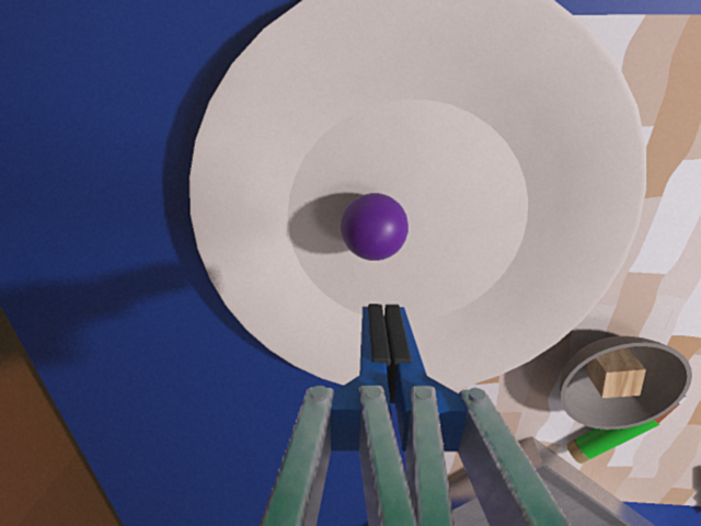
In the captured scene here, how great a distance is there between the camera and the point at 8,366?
0.349 m

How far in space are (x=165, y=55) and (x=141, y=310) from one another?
185 mm

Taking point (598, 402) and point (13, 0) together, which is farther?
point (598, 402)

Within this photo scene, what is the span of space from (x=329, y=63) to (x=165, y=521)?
518 mm

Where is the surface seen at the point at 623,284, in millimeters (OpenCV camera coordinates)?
(186, 15, 258)

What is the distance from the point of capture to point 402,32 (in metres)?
0.185

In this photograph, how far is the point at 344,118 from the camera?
0.215 m

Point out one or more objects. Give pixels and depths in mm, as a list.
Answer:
- marker [609,438]: 310 mm
- plate [439,136]: 216 mm
- cube [617,374]: 257 mm
- bowl [631,410]: 287 mm
- ball [375,227]: 204 mm

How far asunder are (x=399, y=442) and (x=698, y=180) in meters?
0.296

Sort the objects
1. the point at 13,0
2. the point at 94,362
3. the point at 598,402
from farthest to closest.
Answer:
the point at 94,362, the point at 598,402, the point at 13,0

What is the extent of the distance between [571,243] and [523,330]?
67 millimetres

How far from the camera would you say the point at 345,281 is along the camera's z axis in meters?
0.266

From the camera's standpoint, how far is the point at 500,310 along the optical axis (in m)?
0.264

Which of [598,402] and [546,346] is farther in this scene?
[598,402]

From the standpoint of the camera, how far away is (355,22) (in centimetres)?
18.2

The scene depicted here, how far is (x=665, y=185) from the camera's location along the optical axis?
0.225m

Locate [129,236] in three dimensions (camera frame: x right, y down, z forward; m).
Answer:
(-0.154, -0.019, 0.265)

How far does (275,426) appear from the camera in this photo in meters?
0.352
